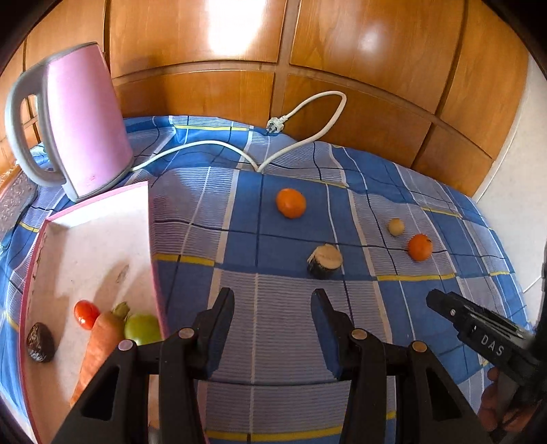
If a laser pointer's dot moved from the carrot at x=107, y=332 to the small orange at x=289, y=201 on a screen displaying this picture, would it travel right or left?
right
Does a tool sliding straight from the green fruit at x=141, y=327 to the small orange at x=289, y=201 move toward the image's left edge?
no
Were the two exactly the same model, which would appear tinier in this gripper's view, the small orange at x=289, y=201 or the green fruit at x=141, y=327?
the small orange
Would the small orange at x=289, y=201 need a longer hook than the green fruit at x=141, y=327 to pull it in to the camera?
yes
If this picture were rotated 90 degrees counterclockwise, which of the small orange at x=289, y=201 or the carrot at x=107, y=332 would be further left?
the small orange
